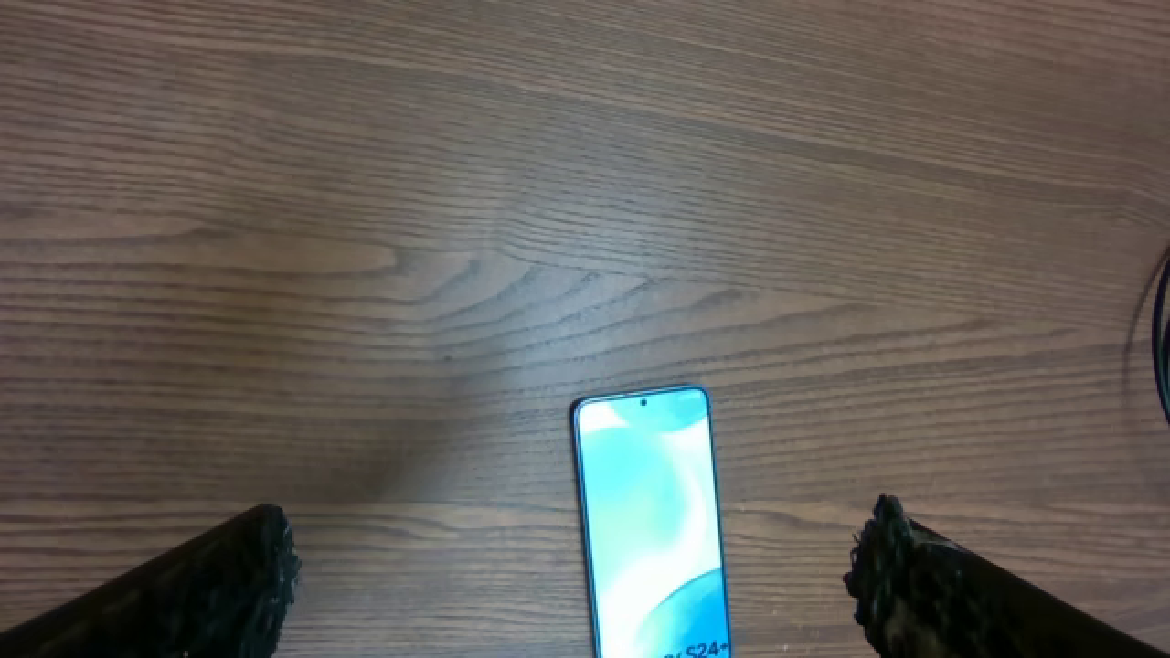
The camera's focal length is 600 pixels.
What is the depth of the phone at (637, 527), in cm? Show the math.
True size ≈ 7.4 cm
Edges: (584, 532), (718, 520)
Size in pixels = √((718 − 584)² + (532 − 520)²) = 135 px
Distance = focal length × true size / size in pixels = 600 × 7.4 / 135 = 32.9 cm
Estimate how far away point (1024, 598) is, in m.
0.066
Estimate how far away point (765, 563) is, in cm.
33.9
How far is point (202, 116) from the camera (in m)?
0.265
